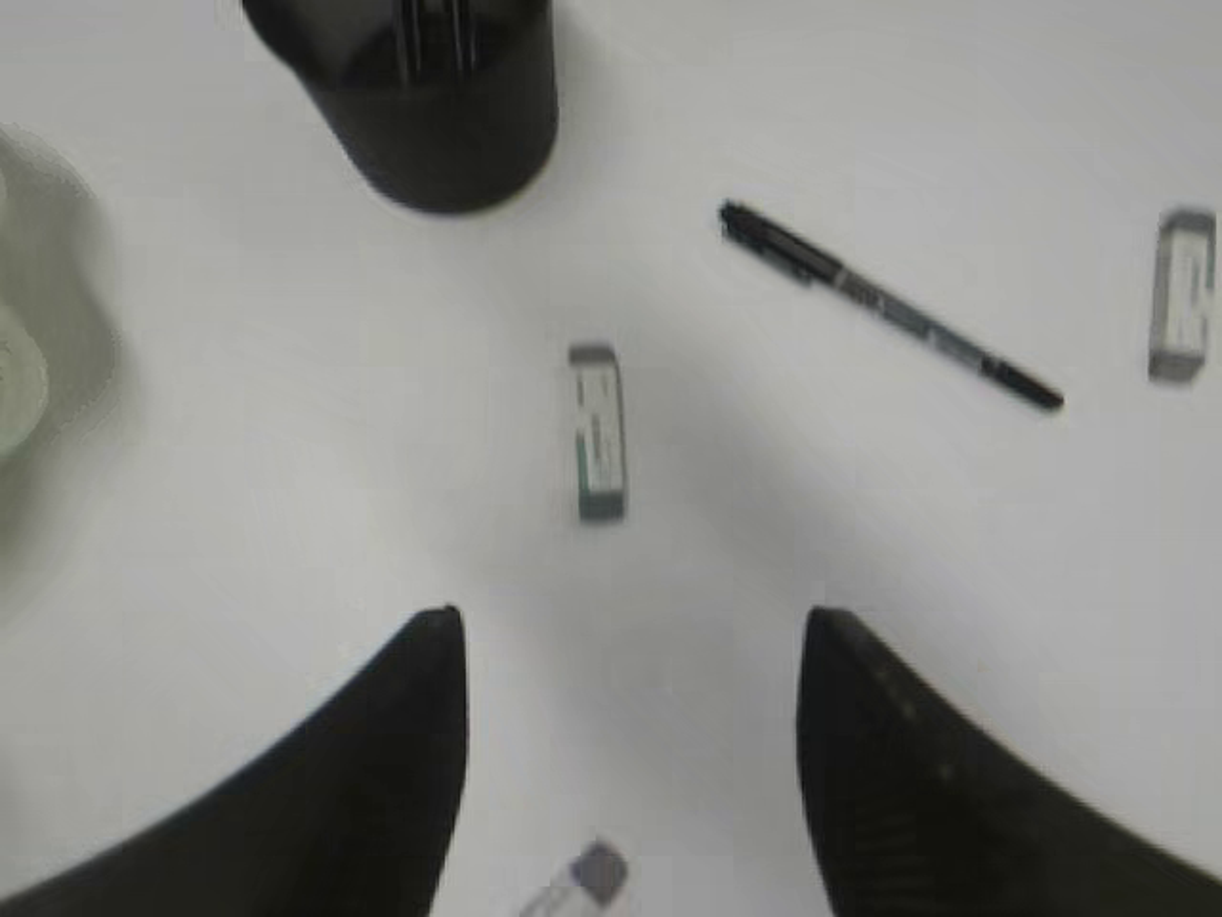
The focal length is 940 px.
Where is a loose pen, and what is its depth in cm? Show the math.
Location: (888, 304)
Edges: (719, 212), (1057, 410)
Span in the image = √((1057 − 719)² + (410 − 212)²) = 392 px
True span ≈ 13.6 cm
Depth = focal length × true span / span in the image = 940 × 13.6 / 392 = 32.6 cm
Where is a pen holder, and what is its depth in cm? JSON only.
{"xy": [447, 98], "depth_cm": 29.0}
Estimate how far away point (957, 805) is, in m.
0.076
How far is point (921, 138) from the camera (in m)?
0.346
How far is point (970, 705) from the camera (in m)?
0.314
